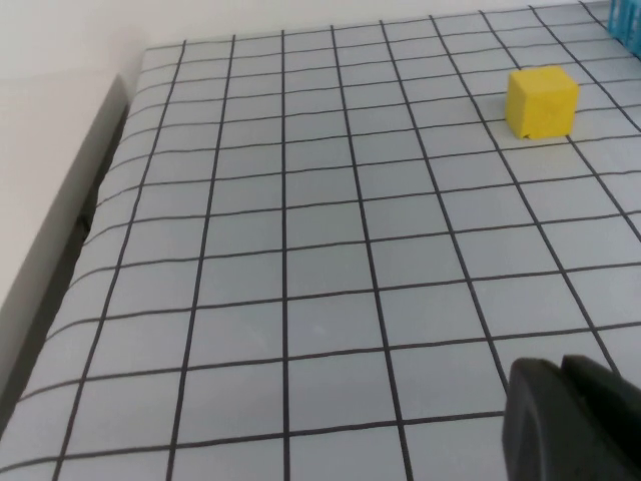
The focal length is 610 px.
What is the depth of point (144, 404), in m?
0.279
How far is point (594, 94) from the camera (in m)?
0.472
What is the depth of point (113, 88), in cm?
62.3
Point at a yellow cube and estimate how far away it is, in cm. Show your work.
Location: (540, 99)
Opposite edges: (541, 66), (541, 138)
Span in the image = 138 - 66 = 72 px
True span ≈ 5.1 cm
Depth = focal length · true span / span in the image = 610 · 5.1 / 72 = 43.2 cm
